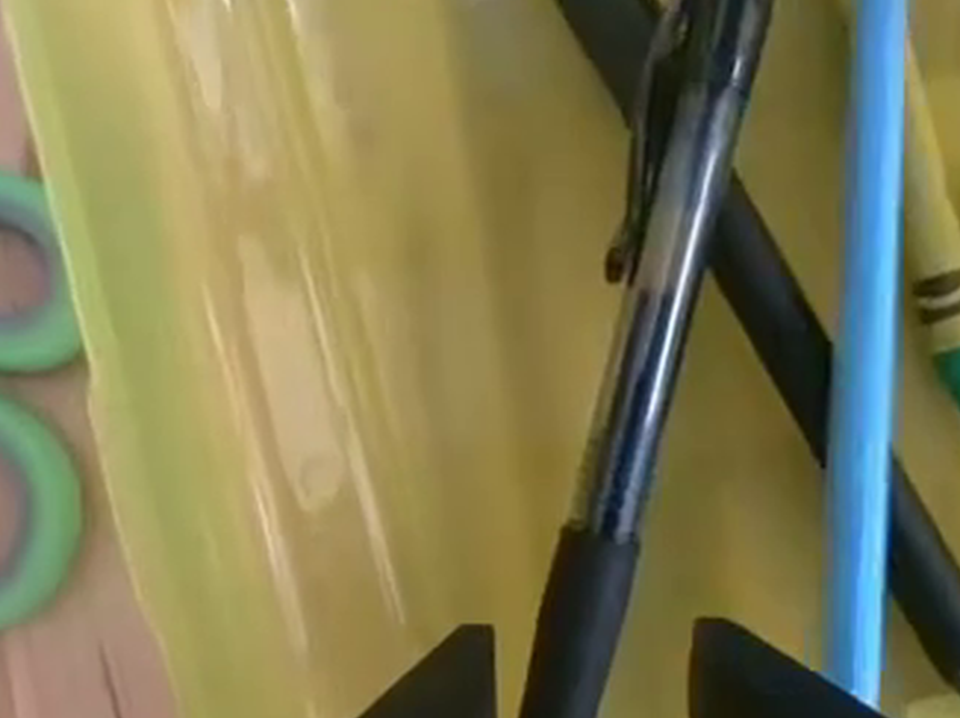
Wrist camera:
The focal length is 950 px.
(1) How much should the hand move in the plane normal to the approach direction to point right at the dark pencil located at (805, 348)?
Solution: The sideways and vertical offset from the gripper's axis to the dark pencil located at (805, 348) is 3.3 centimeters to the right and 2.8 centimeters up.
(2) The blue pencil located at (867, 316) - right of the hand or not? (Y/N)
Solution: Y
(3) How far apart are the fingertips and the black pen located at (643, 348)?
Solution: The gap from the gripper tips to the black pen located at (643, 348) is around 4.4 centimeters.
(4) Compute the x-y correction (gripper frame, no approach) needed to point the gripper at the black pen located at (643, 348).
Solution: To center the black pen located at (643, 348) on the tool axis, the gripper moves 0.9 centimeters to the right and 3.0 centimeters up.
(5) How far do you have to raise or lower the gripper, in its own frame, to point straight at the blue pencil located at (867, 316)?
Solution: The TCP, moving up or down in the tool frame to center on the blue pencil located at (867, 316), needs to go 3.4 centimeters up.
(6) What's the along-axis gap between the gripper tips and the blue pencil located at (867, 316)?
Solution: Moving straight along its axis, the tool tip reaches the level of the blue pencil located at (867, 316) after 3.0 centimeters.
